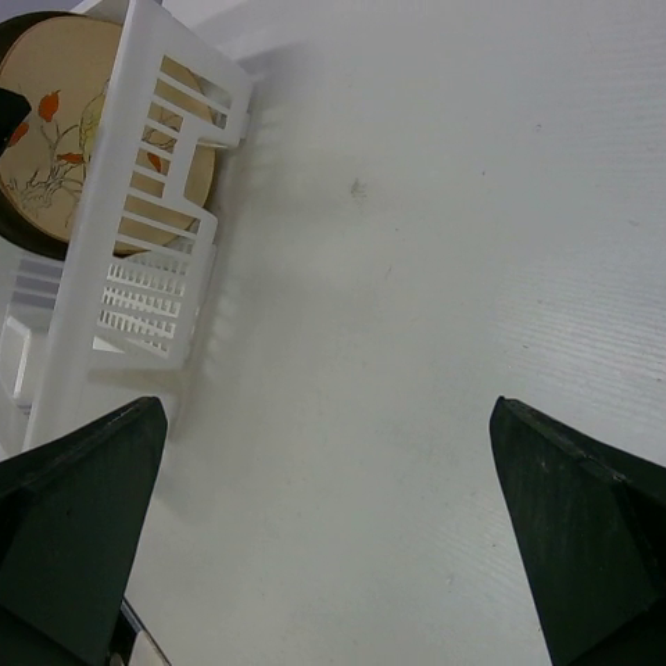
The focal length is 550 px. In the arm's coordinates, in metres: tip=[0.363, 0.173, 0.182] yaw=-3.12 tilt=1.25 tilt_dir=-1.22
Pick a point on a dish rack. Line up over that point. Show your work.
Dish rack: pixel (81, 336)
Where the gripper would land: (575, 438)
Gap right in the image ≈ -0.329 m
Gap up in the image ≈ 0.090 m
Image right, in the arm's axes = (cos(yaw), sin(yaw)) = (cos(-3.12), sin(-3.12)) = (-1.000, -0.022)
Image up, in the arm's axes = (-sin(yaw), cos(yaw)) = (0.022, -1.000)
Move = gap right · image right + gap up · image up = -0.329 · (-1.000, -0.022) + 0.090 · (0.022, -1.000) = (0.331, -0.083) m
Target = tip + move = (0.363, 0.173) + (0.331, -0.083) = (0.694, 0.090) m
Length of the move = √(0.331² + (-0.083)²) = 0.341 m
Lined up before moving (within 0.02 m)? 0.341 ≥ 0.02, so no
